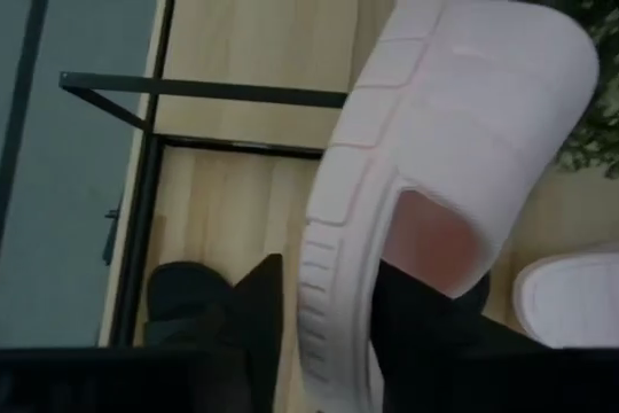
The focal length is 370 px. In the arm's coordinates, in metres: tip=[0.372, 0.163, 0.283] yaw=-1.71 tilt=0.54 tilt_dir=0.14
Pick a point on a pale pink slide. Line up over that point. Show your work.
Pale pink slide: at (469, 98)
Spot straight below the gripper: (324, 274)
Offset right in the image ≈ 0.037 m
Offset up in the image ≈ 0.043 m
Image right, in the arm's axes = (cos(yaw), sin(yaw)) = (cos(-1.71), sin(-1.71)) = (-0.139, -0.990)
Image up, in the arm's axes = (-sin(yaw), cos(yaw)) = (0.990, -0.139)
Move = offset right · image right + offset up · image up = 0.037 · (-0.139, -0.990) + 0.043 · (0.990, -0.139) = (0.037, -0.043) m
Goal = tip + move = (0.372, 0.163) + (0.037, -0.043) = (0.409, 0.120) m
Length of the move = √(0.037² + (-0.043)²) = 0.057 m
Already lined up (within 0.02 m)? 0.057 ≥ 0.02, so no
